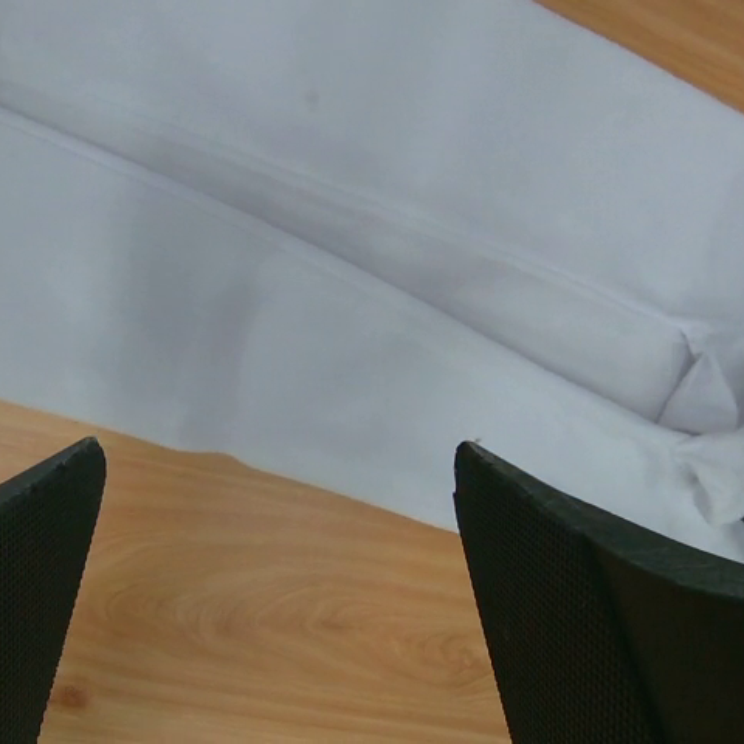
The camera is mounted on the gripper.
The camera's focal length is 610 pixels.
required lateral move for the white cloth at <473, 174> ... right
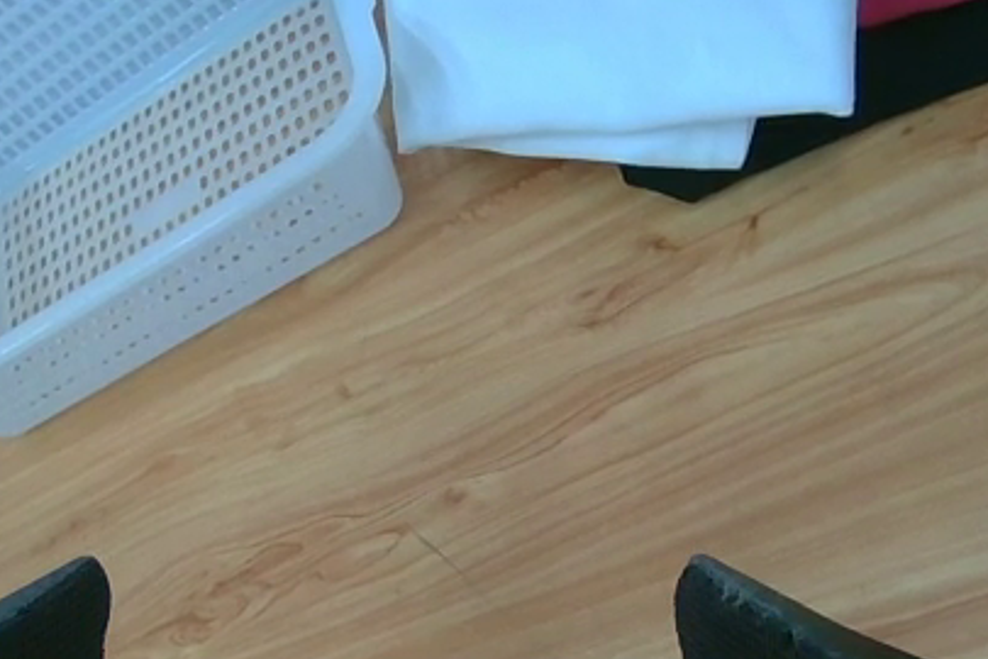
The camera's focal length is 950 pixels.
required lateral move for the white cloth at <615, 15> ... right
